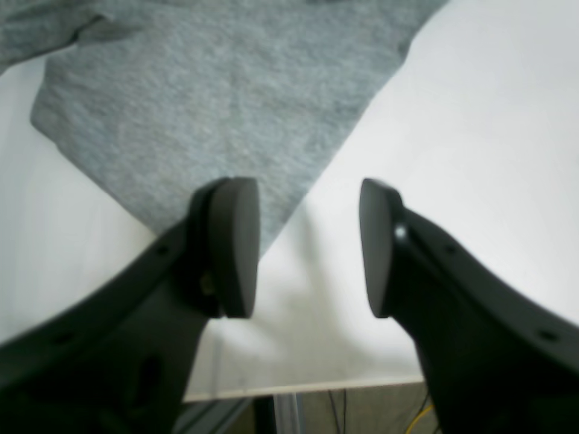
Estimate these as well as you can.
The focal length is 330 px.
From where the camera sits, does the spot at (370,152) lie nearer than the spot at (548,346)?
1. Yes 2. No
2

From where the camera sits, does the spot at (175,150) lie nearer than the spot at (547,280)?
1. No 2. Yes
1

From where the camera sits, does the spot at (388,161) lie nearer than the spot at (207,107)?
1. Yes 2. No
1

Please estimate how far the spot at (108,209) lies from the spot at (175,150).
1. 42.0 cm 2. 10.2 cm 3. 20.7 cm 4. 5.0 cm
4

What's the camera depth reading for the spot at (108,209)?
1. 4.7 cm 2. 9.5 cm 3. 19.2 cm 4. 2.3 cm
3

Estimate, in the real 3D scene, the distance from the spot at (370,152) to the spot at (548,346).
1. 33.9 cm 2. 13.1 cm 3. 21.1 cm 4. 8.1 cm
2

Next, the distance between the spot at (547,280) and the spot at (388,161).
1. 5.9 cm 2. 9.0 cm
2

